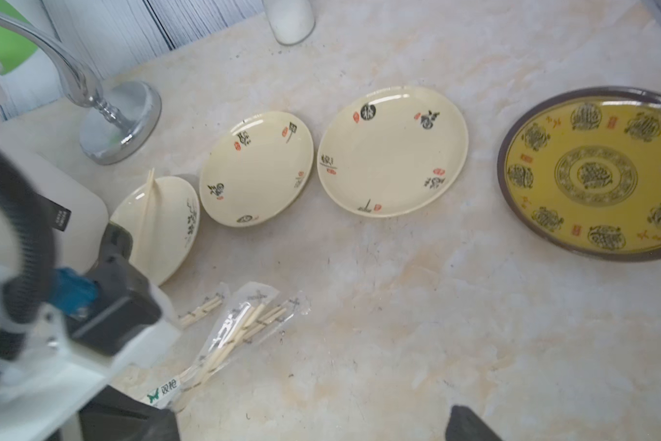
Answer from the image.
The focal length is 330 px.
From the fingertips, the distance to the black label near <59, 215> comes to 42.3 centimeters.
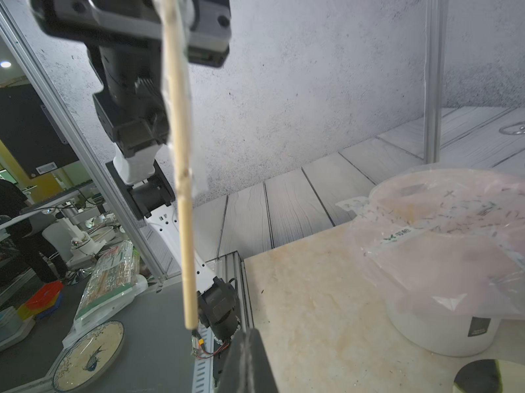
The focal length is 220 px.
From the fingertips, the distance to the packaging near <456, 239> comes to 29.2 centimeters.
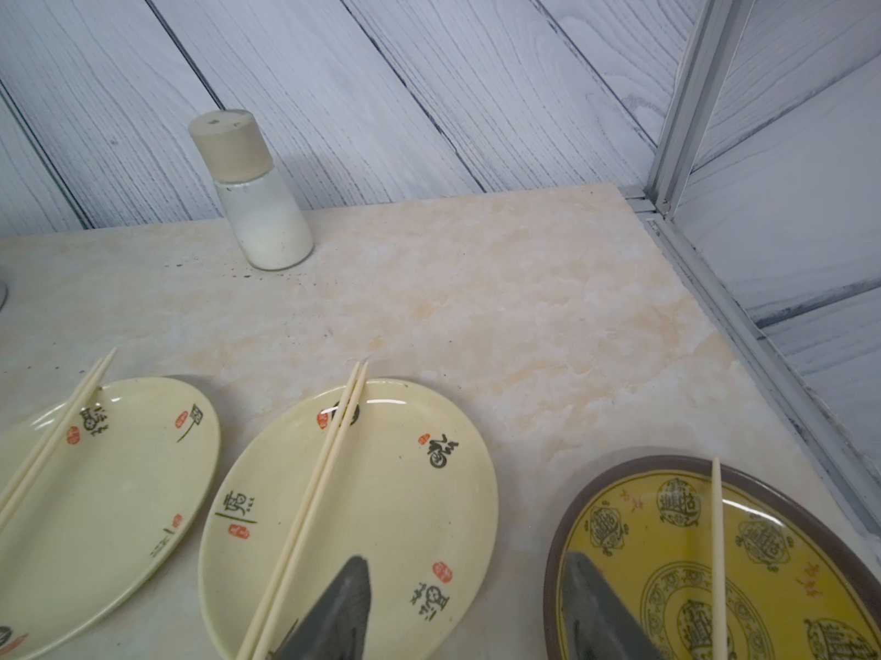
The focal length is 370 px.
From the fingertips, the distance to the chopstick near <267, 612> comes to 13.4 centimeters.
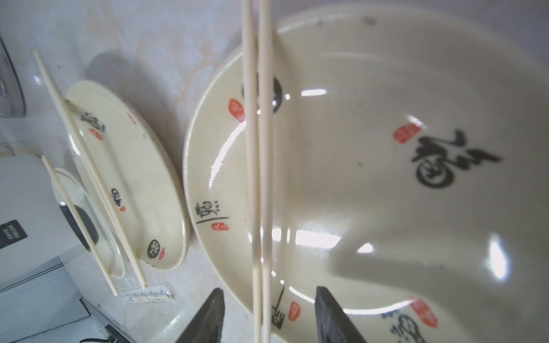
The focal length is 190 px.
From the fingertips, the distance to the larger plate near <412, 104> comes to 9.3 centimeters.
